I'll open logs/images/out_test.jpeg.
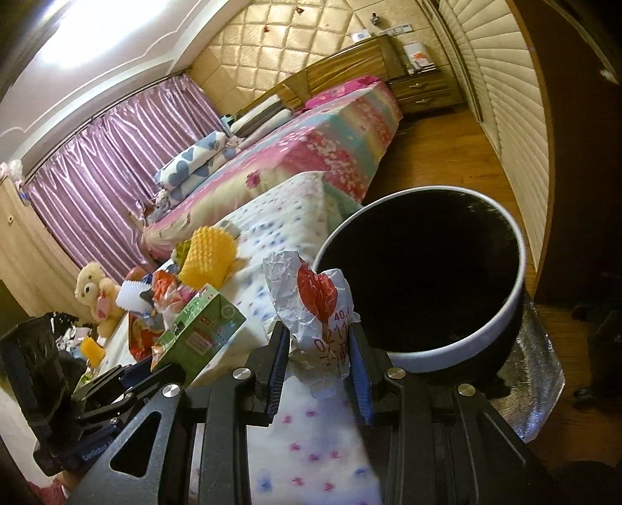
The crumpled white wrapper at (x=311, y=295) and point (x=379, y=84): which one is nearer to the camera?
crumpled white wrapper at (x=311, y=295)

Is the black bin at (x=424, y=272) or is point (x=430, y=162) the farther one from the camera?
point (x=430, y=162)

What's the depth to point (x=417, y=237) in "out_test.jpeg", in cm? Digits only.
25

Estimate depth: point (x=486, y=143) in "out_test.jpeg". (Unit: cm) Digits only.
97

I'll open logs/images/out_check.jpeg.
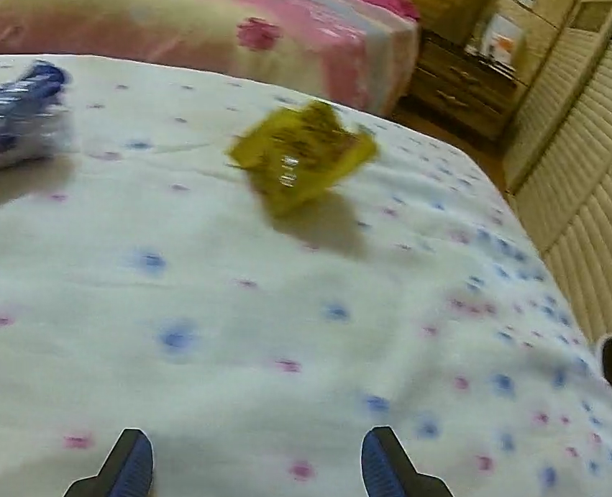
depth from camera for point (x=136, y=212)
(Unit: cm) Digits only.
21

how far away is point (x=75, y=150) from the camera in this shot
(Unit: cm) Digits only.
23

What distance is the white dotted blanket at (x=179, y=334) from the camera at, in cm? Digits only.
16

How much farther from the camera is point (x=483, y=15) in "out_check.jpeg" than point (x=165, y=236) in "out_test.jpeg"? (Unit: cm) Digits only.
81

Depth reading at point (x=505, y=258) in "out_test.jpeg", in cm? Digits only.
16

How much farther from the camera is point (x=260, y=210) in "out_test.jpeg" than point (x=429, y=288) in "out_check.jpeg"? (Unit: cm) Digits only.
13

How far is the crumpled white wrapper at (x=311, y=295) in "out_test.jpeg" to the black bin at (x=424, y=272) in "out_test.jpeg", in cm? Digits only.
21

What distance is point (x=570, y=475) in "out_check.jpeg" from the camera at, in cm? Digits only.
18

